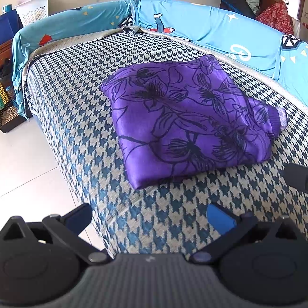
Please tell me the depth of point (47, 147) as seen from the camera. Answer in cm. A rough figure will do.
I'd say 73 cm.

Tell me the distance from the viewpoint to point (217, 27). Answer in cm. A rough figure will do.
46 cm, roughly.

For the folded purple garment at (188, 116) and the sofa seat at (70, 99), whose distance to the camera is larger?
The sofa seat.

